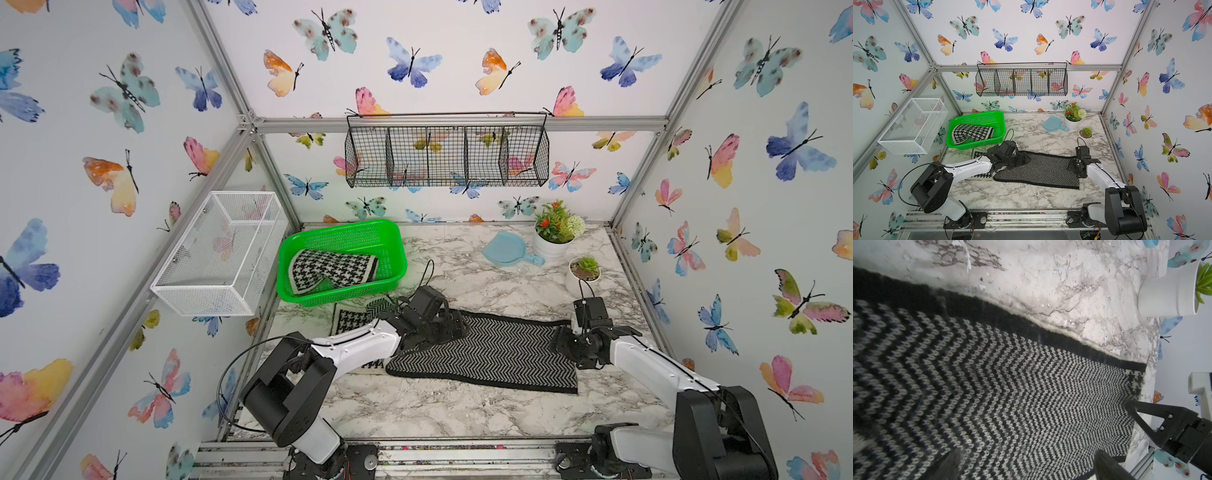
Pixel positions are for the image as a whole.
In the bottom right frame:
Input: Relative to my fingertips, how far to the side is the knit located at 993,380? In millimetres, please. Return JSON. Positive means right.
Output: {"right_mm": -29}
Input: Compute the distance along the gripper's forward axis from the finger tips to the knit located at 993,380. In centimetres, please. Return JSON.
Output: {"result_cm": 6.0}
